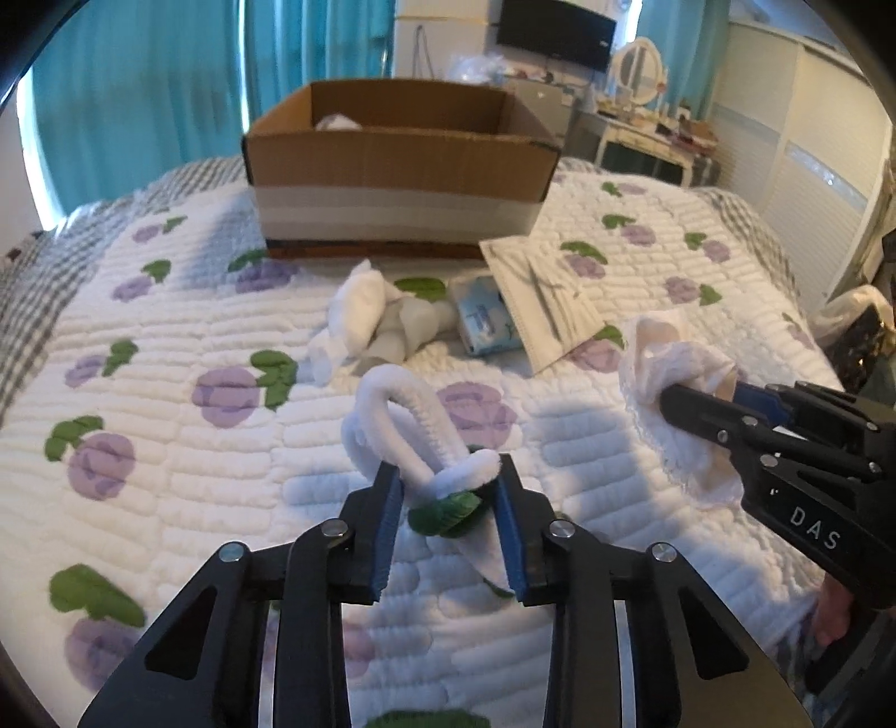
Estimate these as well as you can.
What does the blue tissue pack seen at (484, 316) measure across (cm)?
Looks like 3 cm.

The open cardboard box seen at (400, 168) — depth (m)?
About 0.19 m from the camera.

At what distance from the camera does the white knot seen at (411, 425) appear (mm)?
I'd estimate 119 mm.

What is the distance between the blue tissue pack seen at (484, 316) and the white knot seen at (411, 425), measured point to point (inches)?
Roughly 4 in.

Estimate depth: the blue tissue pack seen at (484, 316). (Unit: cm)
Estimated at 21 cm.

